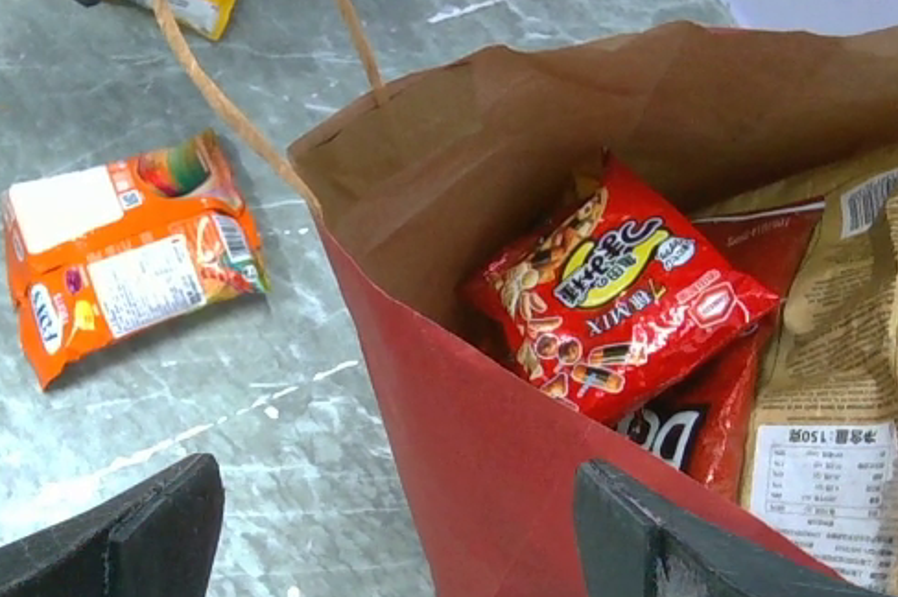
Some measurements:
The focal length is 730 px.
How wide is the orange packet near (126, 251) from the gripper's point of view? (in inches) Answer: My estimate is 6.3 inches.
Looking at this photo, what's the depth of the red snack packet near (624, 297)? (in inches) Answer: The red snack packet near (624, 297) sits about 12.5 inches away.
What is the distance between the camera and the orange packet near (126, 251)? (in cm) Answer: Looks like 44.9 centimetres.
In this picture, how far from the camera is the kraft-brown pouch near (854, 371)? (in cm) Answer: 28.0 centimetres or so.
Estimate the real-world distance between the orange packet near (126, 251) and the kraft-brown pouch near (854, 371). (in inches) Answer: Roughly 15.7 inches.
